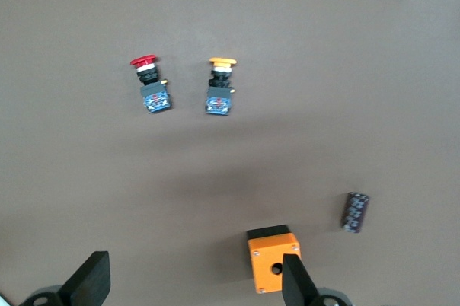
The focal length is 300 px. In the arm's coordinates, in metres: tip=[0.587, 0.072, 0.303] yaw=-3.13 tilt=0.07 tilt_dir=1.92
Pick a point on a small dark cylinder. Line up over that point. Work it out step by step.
Small dark cylinder: at (356, 211)
Spot straight below the gripper: (204, 156)
Error right in the image ~ 0.243 m
Error up in the image ~ -0.093 m
Image right, in the arm's axes = (cos(yaw), sin(yaw)) = (cos(-3.13), sin(-3.13)) = (-1.000, -0.012)
Image up, in the arm's axes = (-sin(yaw), cos(yaw)) = (0.012, -1.000)
Move = error right * image right + error up * image up = 0.243 * (-1.000, -0.012) + (-0.093) * (0.012, -1.000) = (-0.244, 0.090) m
New position = tip + move = (0.587, 0.072) + (-0.244, 0.090) = (0.343, 0.162) m
Length of the move = sqrt((-0.244)**2 + 0.090**2) = 0.260 m
Lined up to begin with (within 0.02 m)? 0.260 >= 0.02, so no
